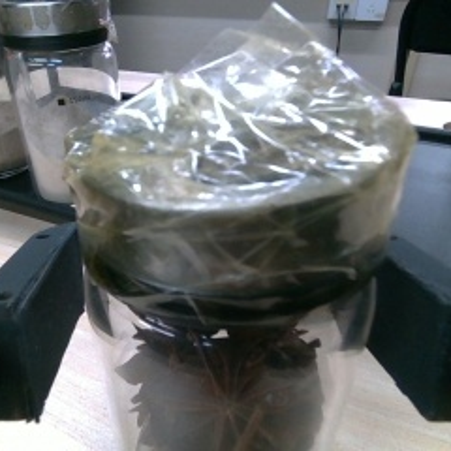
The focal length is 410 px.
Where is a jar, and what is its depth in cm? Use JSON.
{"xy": [61, 53], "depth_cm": 19.7}
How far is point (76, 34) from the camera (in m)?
0.194
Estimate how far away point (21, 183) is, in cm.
26.3
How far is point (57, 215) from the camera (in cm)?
23.7
